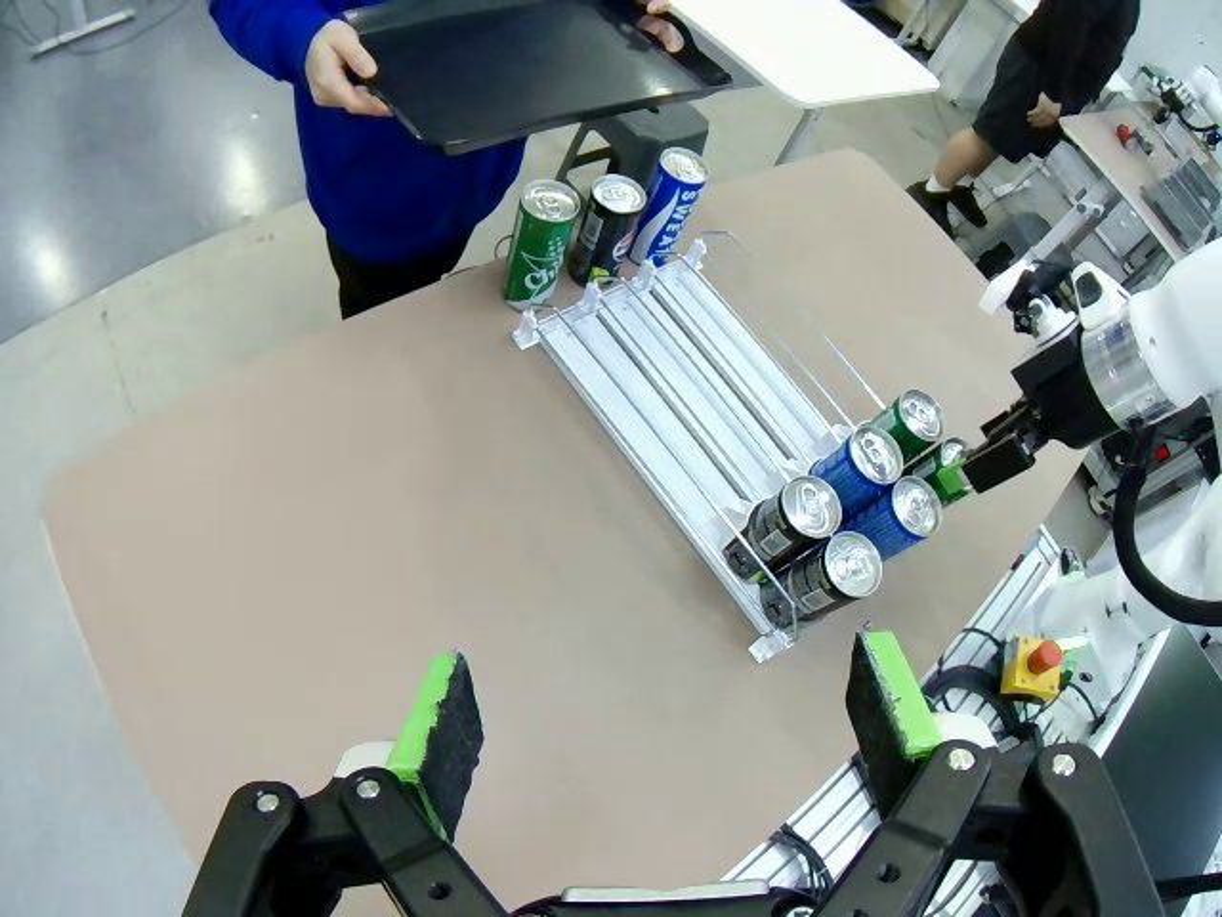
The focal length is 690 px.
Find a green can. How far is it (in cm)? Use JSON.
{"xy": [548, 205], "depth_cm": 56.2}
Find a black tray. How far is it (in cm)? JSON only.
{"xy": [478, 75], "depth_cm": 57.7}
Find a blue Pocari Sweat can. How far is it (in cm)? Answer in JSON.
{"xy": [905, 516], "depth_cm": 51.0}
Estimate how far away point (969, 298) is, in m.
0.897
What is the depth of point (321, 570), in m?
0.515
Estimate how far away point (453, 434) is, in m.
0.594
